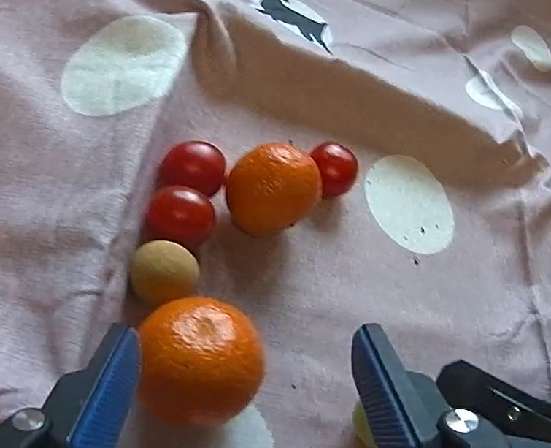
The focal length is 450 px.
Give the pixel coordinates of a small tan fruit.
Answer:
[165,272]

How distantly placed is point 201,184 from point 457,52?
1.103 feet

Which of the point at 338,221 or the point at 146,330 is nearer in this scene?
the point at 146,330

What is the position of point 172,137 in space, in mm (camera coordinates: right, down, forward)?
(-48, -40, 202)

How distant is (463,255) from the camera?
25.5 cm

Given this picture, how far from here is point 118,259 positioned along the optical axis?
5.97 inches

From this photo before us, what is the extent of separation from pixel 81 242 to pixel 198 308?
0.152ft

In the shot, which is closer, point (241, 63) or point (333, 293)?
point (333, 293)

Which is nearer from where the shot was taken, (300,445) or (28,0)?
(300,445)

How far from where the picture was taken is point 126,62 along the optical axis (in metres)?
0.202

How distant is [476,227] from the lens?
27.3 centimetres

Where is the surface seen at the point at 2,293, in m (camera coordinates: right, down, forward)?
(-0.095, 0.025, 0.134)

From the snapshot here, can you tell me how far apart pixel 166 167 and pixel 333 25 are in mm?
222

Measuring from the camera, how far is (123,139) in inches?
6.67

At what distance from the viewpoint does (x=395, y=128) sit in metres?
0.274

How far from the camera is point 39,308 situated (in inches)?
5.11

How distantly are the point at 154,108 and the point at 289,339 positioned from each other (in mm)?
114

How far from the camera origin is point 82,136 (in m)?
0.174

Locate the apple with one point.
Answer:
(362, 426)
